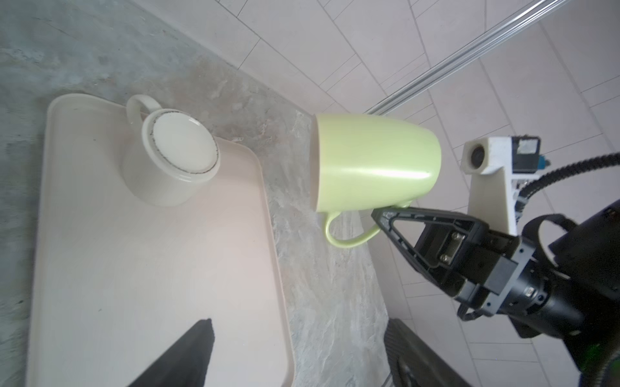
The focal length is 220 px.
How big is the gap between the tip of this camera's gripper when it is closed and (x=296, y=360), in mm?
327

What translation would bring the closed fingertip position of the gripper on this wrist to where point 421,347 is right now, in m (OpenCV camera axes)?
(0.044, -0.005, -0.019)

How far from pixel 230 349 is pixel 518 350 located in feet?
2.32

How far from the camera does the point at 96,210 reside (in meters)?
0.23

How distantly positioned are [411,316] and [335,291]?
0.37 metres

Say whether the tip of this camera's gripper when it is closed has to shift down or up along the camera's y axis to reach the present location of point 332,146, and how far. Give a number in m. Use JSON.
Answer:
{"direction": "up", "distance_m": 0.094}

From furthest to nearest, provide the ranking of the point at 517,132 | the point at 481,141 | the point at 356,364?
1. the point at 517,132
2. the point at 356,364
3. the point at 481,141

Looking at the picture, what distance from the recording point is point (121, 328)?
212 mm

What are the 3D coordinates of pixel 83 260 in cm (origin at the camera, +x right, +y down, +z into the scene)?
(-20.7, 4.8, 20.7)

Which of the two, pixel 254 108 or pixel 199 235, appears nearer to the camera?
pixel 199 235

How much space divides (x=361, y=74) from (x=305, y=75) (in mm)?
167

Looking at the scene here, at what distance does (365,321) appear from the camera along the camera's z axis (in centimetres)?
55.7

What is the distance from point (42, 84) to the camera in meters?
0.23

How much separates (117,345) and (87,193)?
14.5cm

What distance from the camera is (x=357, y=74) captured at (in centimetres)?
60.8

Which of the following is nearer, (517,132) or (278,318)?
(278,318)

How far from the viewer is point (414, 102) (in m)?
0.71

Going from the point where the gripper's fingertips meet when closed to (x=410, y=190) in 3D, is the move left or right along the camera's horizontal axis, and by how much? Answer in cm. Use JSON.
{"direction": "right", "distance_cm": 9.6}

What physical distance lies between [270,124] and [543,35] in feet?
2.28

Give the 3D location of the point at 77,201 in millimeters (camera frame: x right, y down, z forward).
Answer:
(-222, -5, 217)

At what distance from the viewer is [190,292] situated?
268 millimetres

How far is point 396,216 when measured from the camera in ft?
0.67

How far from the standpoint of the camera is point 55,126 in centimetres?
22.2

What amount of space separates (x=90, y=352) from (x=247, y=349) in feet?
0.56

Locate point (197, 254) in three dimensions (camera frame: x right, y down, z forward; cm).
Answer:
(-13.6, 6.0, 29.0)

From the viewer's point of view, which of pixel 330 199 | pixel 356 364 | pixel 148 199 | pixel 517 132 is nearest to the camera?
pixel 330 199
